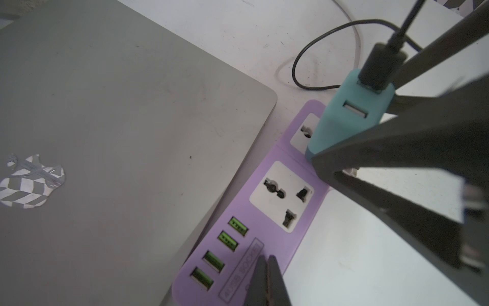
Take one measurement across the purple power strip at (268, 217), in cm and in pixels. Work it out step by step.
Physical size ≈ 4.6 cm
Opposite edges: (237, 194), (300, 241)
Size in the image = √((300 - 237)² + (241 - 194)²) = 79 px
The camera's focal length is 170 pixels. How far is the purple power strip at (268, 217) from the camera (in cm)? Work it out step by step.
Distance from the camera = focal length · physical size / size in the image = 170 · 4.6 / 79 = 9.9 cm
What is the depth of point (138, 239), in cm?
11.3
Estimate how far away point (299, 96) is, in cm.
18.1
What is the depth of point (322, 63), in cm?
20.1
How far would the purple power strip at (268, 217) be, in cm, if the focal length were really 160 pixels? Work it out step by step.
Distance from the camera = focal length · physical size / size in the image = 160 · 4.6 / 79 = 9.3 cm
